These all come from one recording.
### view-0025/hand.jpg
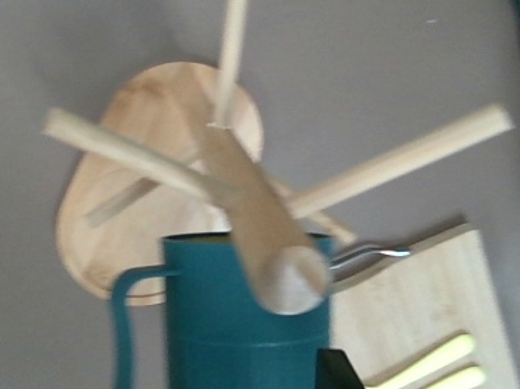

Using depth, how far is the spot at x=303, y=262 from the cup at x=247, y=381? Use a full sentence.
The distance from the spot at x=303, y=262 to the cup at x=247, y=381 is 79 mm.

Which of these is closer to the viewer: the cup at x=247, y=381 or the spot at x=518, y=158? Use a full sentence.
Of the cup at x=247, y=381 and the spot at x=518, y=158, the one in front from the camera's view is the cup at x=247, y=381.

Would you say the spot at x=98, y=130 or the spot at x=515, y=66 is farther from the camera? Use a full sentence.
Looking at the spot at x=98, y=130 and the spot at x=515, y=66, the one further back is the spot at x=515, y=66.

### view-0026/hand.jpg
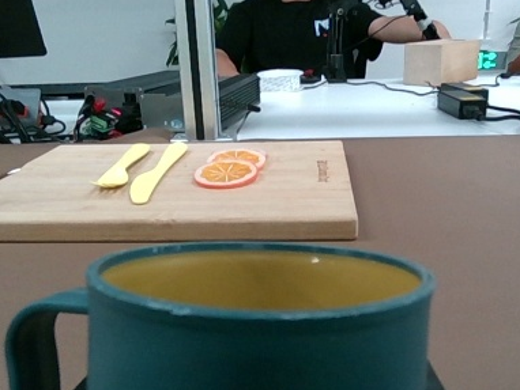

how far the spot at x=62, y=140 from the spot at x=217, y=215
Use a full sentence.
The spot at x=62, y=140 and the spot at x=217, y=215 are 472 mm apart.

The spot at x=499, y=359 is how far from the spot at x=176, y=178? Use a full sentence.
The distance separating the spot at x=176, y=178 and the spot at x=499, y=359 is roughly 321 mm.

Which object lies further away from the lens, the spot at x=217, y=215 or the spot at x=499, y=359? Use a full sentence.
Measured from the camera, the farther of the spot at x=217, y=215 and the spot at x=499, y=359 is the spot at x=217, y=215.

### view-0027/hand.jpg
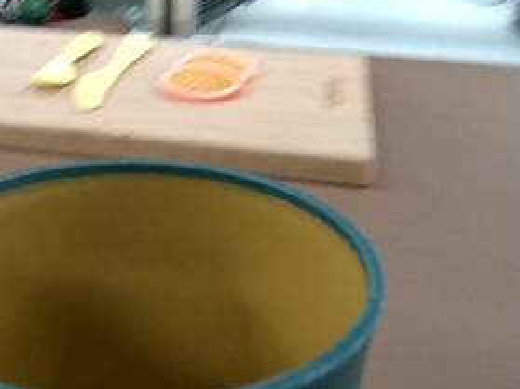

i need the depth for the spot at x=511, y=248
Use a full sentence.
Measured from the camera, the spot at x=511, y=248 is 352 mm away.

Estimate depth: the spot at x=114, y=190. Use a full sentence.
The spot at x=114, y=190 sits 146 mm from the camera.

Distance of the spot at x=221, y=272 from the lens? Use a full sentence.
From where the picture was taken, the spot at x=221, y=272 is about 147 mm away.

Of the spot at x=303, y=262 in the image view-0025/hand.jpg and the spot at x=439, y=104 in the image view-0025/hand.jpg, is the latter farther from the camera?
yes

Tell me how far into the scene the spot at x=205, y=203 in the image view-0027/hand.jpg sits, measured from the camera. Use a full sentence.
The z-distance from the camera to the spot at x=205, y=203 in the image view-0027/hand.jpg is 145 mm.

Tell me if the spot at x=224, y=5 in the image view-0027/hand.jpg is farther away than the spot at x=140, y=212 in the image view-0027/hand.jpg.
yes

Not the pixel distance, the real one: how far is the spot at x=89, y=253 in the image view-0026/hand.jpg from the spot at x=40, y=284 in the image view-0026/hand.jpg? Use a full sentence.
A string stretched from the spot at x=89, y=253 in the image view-0026/hand.jpg to the spot at x=40, y=284 in the image view-0026/hand.jpg would measure 47 mm.

